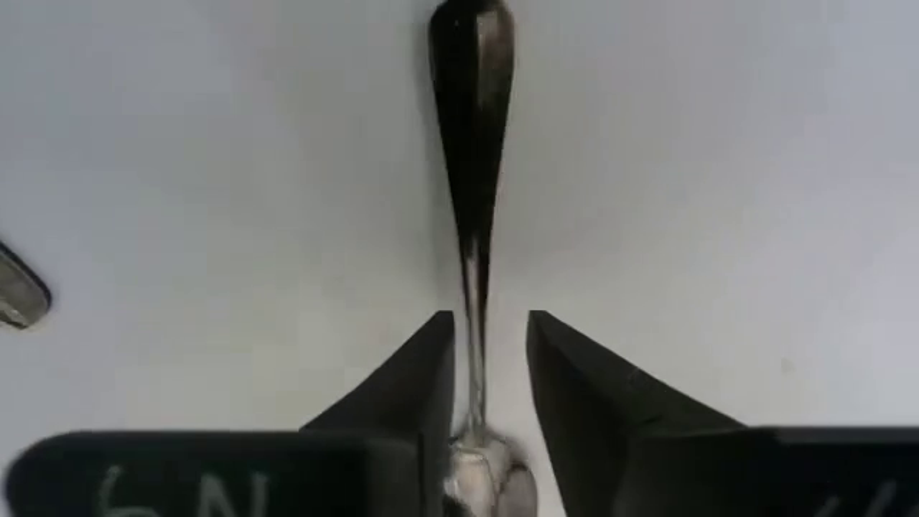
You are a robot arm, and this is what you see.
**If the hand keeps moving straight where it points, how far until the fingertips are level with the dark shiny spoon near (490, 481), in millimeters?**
17 mm

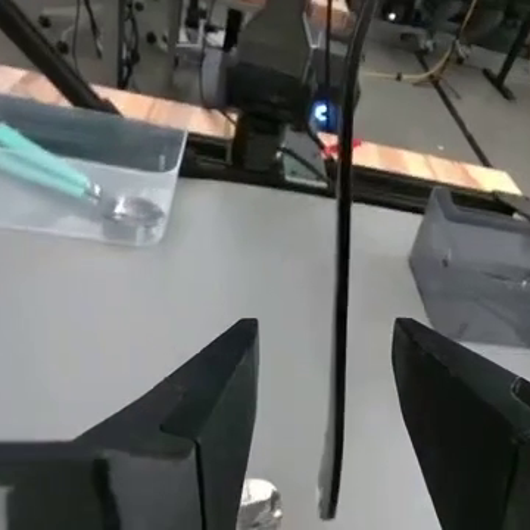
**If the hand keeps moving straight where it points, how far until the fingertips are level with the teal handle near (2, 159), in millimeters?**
288 mm

